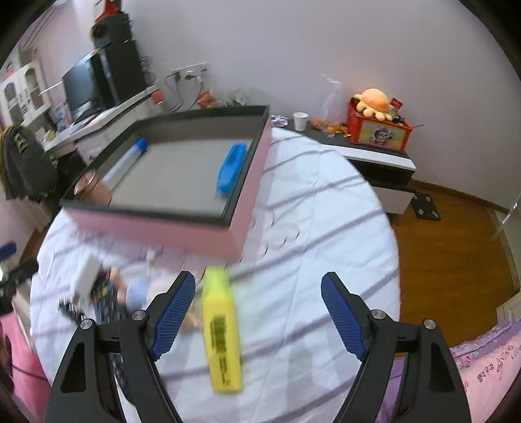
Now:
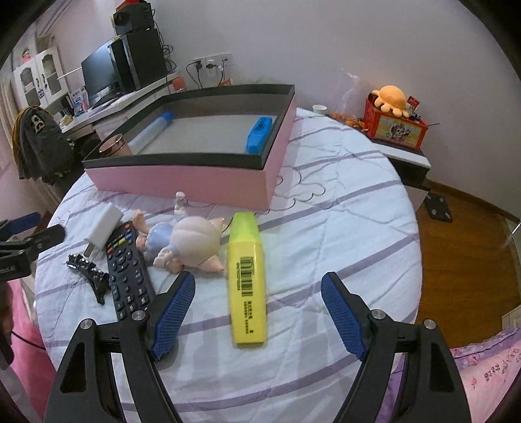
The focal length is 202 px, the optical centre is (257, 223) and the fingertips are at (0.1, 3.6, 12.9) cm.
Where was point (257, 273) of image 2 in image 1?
[230, 330]
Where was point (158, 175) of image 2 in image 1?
[131, 226]
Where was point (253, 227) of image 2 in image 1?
[224, 284]
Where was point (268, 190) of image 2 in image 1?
[238, 242]
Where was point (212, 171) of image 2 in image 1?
[180, 228]
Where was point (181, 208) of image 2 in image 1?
[153, 266]
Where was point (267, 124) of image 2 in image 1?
[240, 154]
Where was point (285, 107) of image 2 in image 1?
[258, 133]
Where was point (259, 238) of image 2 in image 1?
[231, 293]
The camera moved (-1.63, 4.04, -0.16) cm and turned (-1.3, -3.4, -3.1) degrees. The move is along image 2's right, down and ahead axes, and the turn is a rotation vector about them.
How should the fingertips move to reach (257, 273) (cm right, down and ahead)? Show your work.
Same point in image 1: (230, 330)
Lens distortion: too large to triangulate
Depth by eye ≈ 13.4 cm
Right of the camera = (x - centre x) · depth / focal length = (257 - 257) · 13.4 / 202 = 0.0 cm
Down from the camera = (y - centre y) · depth / focal length = (273 - 223) · 13.4 / 202 = 3.3 cm
Offset = (right, down, depth) - fingertips = (0.0, 3.3, 13.4) - (0.1, 3.6, 12.9) = (-0.1, -0.3, 0.5) cm
Between the fingers? maybe
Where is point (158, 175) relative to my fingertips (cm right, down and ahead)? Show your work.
Same point in image 1: (131, 226)
Lens distortion: too large to triangulate
Depth by eye ≈ 18.5 cm
Right of the camera ≈ -10.1 cm
Down from the camera ≈ -4.9 cm
Offset = (right, down, depth) - fingertips = (-10.1, -4.9, 18.5) - (0.1, 3.6, 12.9) = (-10.2, -8.5, 5.6) cm
Between the fingers? no
